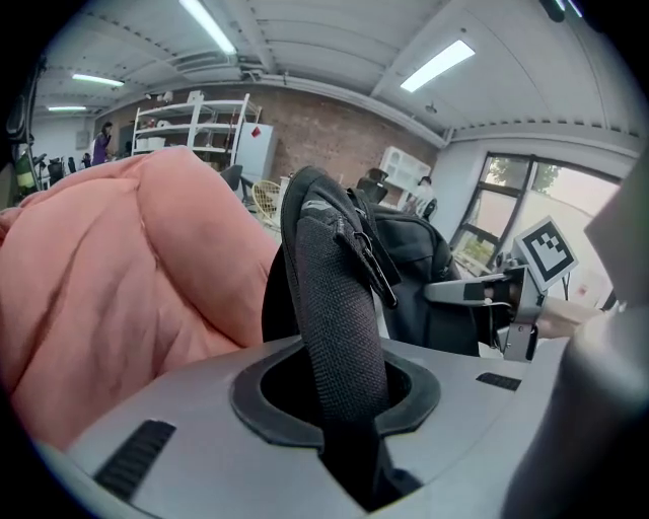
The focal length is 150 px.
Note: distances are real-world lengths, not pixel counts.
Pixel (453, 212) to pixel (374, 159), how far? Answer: They're about 1.91m apart.
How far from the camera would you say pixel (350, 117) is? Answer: Estimated at 2.39m.
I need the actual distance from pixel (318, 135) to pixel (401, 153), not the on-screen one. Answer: That's roughly 1.66m.
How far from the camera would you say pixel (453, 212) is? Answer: Roughly 2.39m.
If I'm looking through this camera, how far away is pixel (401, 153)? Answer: 2.53m, roughly.
